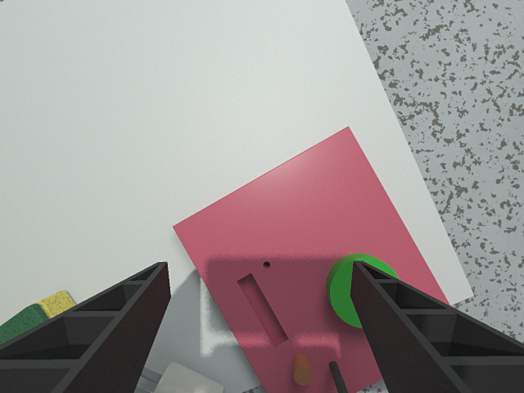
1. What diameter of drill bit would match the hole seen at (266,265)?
About 0.4 centimeters.
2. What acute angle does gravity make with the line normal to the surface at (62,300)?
About 90 deg.
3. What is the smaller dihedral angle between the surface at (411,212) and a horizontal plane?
About 0 deg.
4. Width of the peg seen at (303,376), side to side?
About 1.0 centimeters.
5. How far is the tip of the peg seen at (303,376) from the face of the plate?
About 1.4 centimeters.
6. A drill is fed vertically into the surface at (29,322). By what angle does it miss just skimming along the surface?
About 90 deg.
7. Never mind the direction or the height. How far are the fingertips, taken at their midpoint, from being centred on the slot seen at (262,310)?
About 3.5 centimeters.
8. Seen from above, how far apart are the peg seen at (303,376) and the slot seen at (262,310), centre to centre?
About 3.9 centimeters.
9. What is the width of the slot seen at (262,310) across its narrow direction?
About 1.0 centimeters.
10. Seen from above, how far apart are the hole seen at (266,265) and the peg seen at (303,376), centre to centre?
About 6.2 centimeters.
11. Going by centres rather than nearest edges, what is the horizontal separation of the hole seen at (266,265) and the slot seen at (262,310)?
About 2.8 centimeters.
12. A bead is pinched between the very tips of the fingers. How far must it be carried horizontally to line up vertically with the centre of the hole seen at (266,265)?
About 0.8 centimeters.
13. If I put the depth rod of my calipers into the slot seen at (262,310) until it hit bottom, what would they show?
About 0.7 centimeters.
